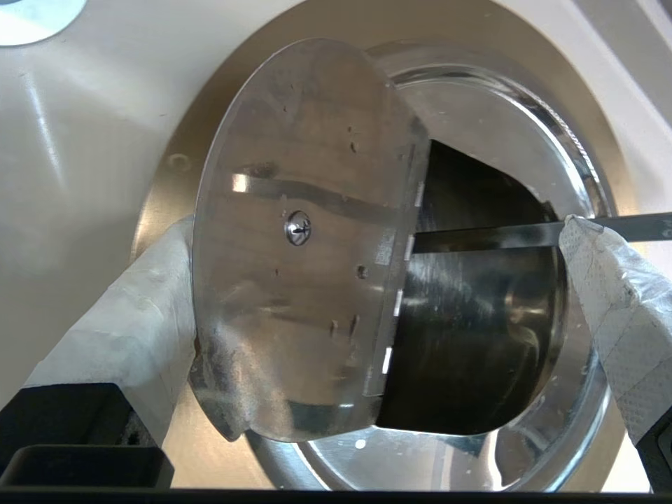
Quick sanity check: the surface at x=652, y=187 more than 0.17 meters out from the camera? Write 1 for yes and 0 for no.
1

